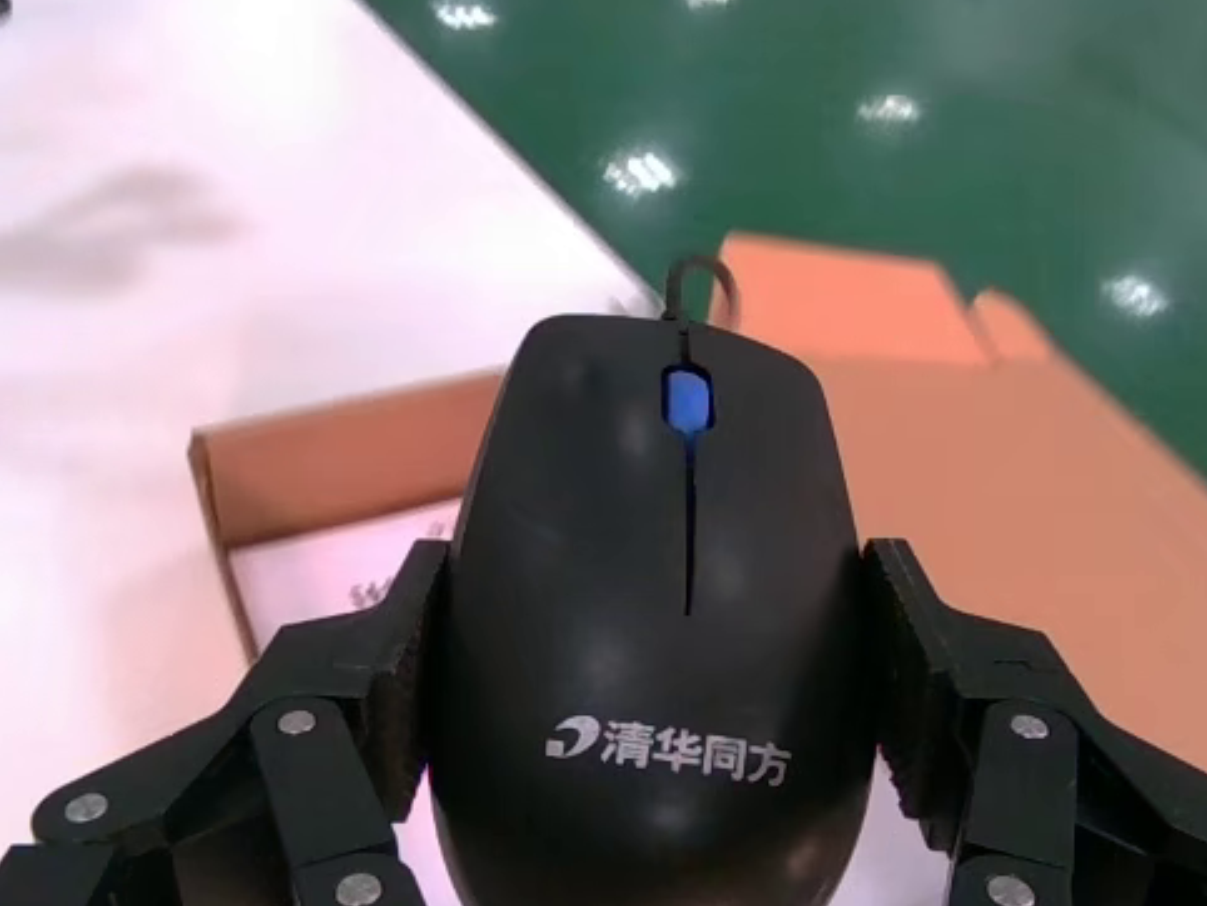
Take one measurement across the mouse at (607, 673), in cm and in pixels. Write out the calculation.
Actual size: about 5.4 cm
Opposite edges: (436, 673), (860, 673)
Apparent size = 860 - 436 = 424 px
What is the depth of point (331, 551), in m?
0.367
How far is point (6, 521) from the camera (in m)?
0.361
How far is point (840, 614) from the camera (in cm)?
14.2
